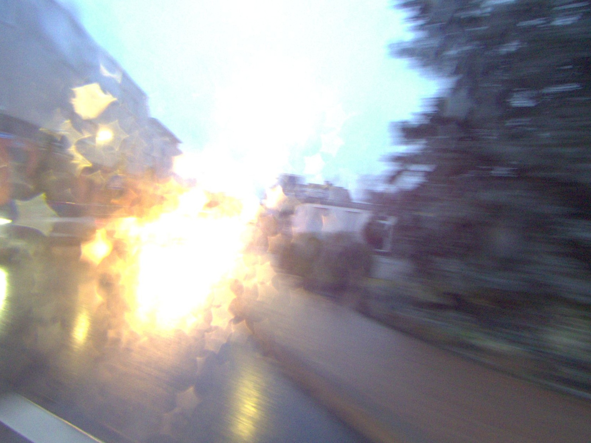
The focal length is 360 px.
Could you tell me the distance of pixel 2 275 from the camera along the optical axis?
848cm

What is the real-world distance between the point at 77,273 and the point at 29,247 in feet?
9.45

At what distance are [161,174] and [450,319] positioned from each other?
3667cm

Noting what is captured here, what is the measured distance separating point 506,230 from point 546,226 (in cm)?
58

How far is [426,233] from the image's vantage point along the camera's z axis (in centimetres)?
695

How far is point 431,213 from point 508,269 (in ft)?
5.34

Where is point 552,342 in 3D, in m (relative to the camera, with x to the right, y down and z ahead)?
(3.73, 1.69, 5.44)

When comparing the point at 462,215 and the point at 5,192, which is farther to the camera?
the point at 5,192

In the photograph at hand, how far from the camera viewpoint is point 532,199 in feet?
19.1

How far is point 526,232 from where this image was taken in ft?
20.4

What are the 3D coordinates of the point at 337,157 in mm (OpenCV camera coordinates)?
(1439, -2166, 12888)

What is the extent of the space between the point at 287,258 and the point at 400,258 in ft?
17.0

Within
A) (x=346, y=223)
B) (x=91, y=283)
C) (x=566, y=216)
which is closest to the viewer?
(x=566, y=216)

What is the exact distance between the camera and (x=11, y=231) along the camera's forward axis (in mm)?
8613

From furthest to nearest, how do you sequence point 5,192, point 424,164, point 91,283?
point 91,283
point 5,192
point 424,164

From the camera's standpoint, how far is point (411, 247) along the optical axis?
22.7ft

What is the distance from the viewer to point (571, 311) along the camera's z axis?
5.55 metres

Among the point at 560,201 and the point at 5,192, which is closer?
the point at 560,201

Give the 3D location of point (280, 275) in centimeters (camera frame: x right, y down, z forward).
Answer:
(-46, 159, 1105)

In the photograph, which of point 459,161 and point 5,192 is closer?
point 459,161

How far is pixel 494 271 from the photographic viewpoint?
603 cm

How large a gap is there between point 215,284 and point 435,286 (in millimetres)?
5014

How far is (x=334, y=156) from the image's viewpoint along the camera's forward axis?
12896mm
